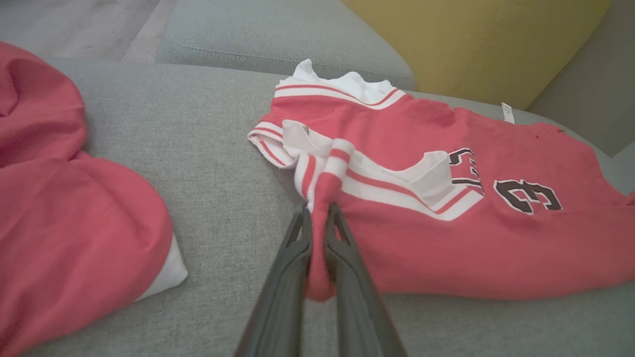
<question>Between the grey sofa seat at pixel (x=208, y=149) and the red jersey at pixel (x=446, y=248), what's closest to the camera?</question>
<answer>the red jersey</answer>
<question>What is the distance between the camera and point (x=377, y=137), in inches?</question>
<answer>about 9.0 in</answer>
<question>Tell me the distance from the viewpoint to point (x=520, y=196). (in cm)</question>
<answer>about 21.4 cm</answer>
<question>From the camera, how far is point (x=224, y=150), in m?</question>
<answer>about 0.181 m</answer>
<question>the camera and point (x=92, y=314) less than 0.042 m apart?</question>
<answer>no</answer>
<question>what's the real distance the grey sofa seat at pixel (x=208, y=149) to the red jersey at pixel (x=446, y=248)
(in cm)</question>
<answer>about 16.9 cm</answer>
